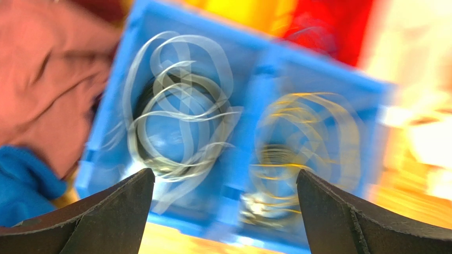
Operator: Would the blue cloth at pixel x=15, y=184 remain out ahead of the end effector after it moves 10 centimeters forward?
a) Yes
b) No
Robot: b)
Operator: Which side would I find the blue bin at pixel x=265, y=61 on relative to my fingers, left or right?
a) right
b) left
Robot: a)
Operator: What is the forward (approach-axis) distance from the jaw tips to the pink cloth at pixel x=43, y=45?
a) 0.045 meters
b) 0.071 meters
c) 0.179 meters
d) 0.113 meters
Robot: c)
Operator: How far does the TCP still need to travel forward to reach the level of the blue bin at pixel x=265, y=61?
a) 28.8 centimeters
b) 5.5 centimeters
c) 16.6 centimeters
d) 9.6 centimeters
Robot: c)
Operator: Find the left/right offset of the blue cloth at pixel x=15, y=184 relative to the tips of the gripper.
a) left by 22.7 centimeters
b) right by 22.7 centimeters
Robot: a)
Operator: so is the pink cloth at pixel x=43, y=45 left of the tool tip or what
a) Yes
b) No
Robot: a)
